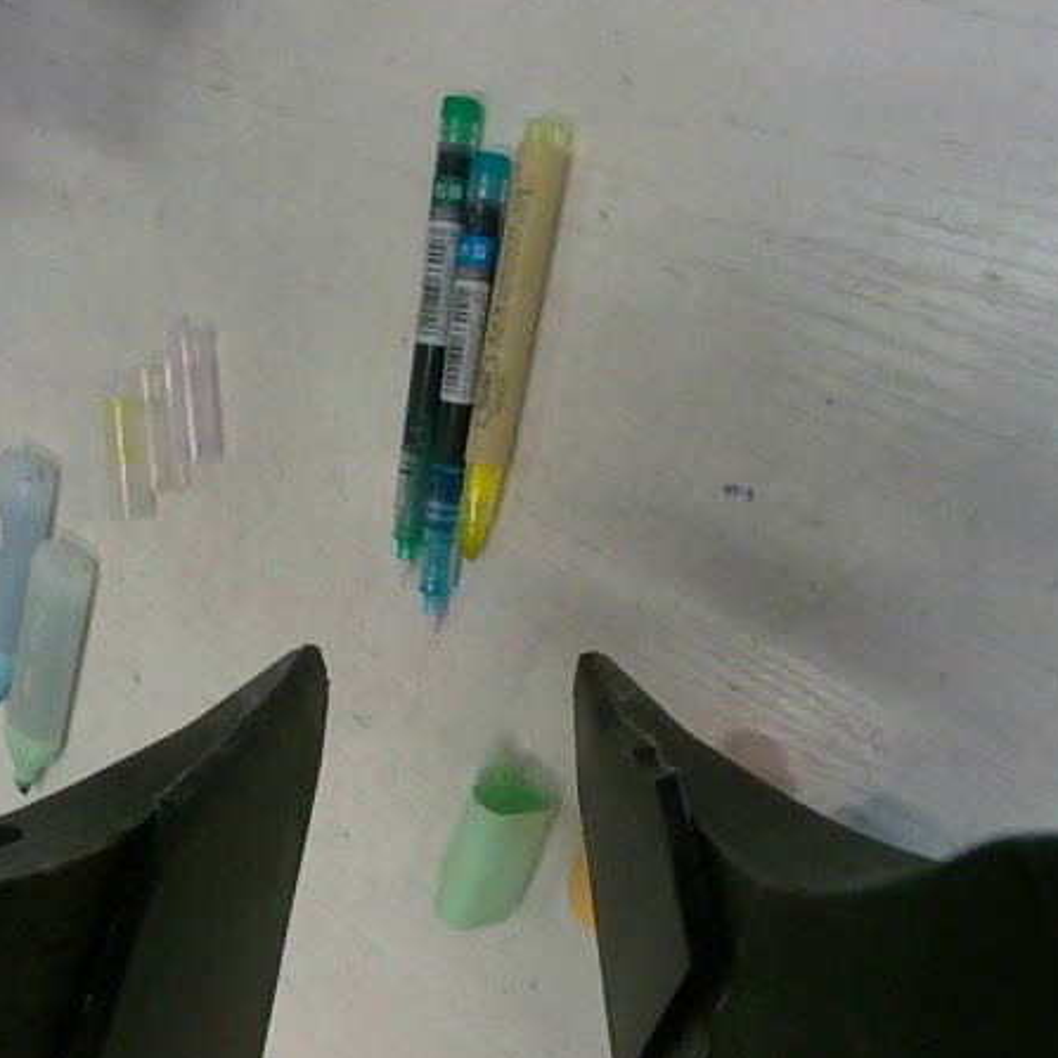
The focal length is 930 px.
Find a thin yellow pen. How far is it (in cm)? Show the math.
Position in the image: (540, 178)
Opposite edges: (469, 556), (551, 119)
Span in pixels = sqrt((551 - 469)**2 + (556 - 119)**2) = 445 px
Physical span ~ 10.5 cm
Depth = focal length * physical span / span in pixels = 930 * 10.5 / 445 = 21.9 cm
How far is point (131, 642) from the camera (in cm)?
32.0
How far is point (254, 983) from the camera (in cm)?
10.8
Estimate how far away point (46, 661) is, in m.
0.326
